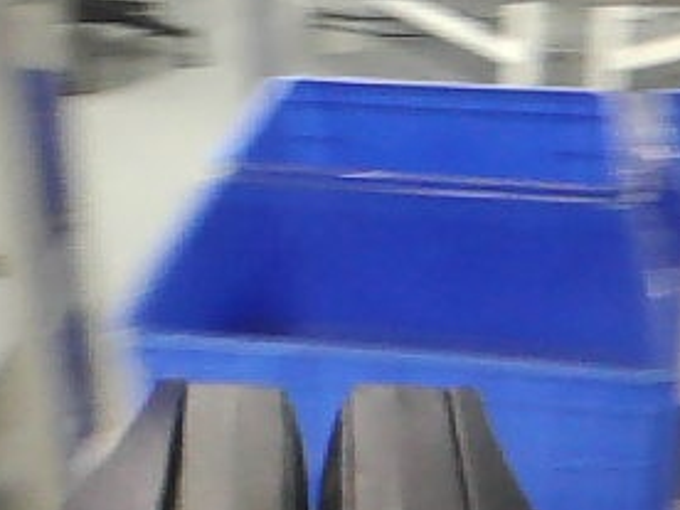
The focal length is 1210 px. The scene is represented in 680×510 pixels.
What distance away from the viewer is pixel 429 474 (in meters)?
0.098

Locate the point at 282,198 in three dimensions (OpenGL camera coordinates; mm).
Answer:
(-57, 57, -1211)

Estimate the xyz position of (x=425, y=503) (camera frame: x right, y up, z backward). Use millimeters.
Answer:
(6, -19, -94)

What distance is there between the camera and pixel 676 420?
932 mm

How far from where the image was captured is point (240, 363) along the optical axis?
94.0 centimetres

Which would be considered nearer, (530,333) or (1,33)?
(1,33)

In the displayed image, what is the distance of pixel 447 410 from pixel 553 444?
870mm

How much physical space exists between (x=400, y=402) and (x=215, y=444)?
0.017 m

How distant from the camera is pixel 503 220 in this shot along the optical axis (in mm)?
1171

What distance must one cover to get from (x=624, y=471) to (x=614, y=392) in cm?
7.9

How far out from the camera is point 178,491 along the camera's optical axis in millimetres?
96

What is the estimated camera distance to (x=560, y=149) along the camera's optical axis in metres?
1.352

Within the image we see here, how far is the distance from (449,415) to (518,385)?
0.837m

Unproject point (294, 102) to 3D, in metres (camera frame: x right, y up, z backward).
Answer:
(-0.051, 0.174, -1.379)

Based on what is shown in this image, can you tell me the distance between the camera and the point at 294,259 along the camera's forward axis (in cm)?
124.3

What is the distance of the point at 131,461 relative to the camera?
98 millimetres

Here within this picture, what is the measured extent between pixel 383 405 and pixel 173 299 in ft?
3.219

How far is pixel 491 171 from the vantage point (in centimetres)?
140.9
